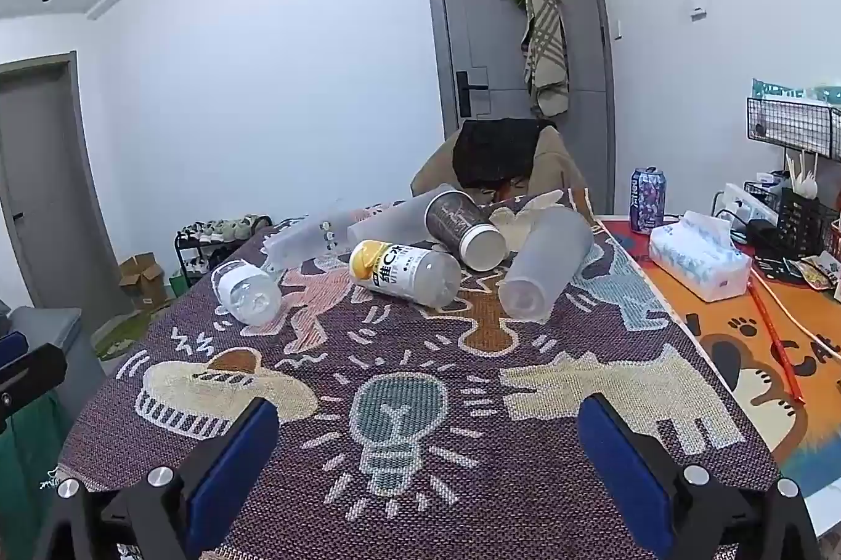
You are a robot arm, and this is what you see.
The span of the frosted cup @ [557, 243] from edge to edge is 0.066 m.
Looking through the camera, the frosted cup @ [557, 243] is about 0.416 m away.
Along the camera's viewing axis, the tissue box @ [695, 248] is 0.401 m out.
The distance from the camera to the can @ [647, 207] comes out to 0.564 m.
